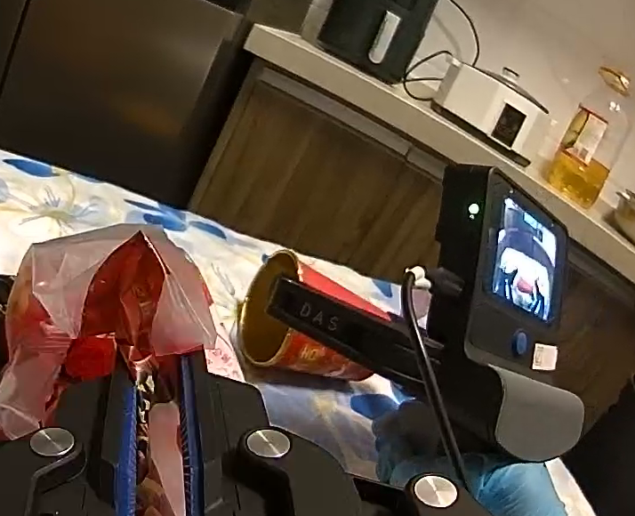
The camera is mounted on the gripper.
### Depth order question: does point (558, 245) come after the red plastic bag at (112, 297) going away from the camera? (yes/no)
Yes

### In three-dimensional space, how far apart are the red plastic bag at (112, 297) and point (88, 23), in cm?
81.9 cm

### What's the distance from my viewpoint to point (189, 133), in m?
0.858 m

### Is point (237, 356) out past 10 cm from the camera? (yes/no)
Yes

